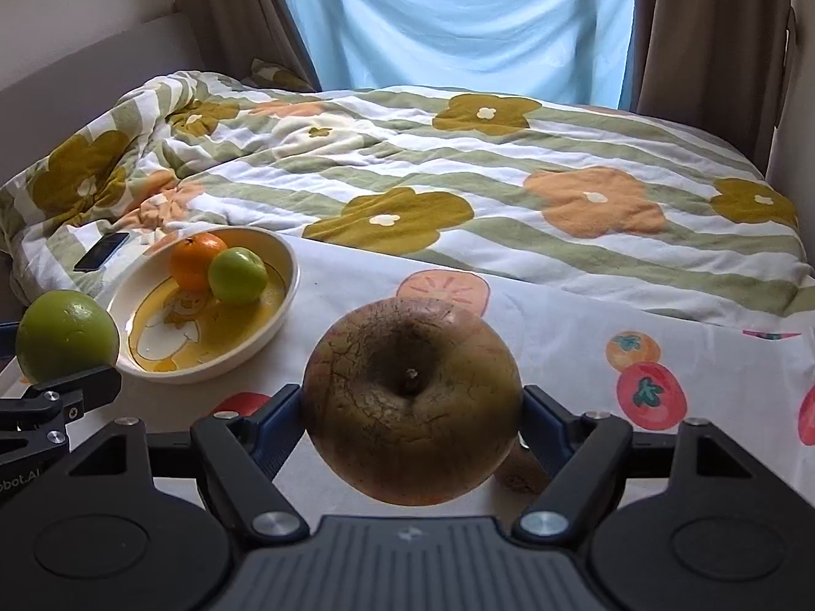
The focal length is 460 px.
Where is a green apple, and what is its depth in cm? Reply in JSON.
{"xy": [237, 273], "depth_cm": 37.3}
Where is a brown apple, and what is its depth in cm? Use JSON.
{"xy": [410, 386], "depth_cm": 12.2}
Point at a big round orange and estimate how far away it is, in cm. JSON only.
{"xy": [193, 254], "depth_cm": 39.2}
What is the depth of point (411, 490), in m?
0.112
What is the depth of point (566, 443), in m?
0.097
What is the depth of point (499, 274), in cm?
68.4
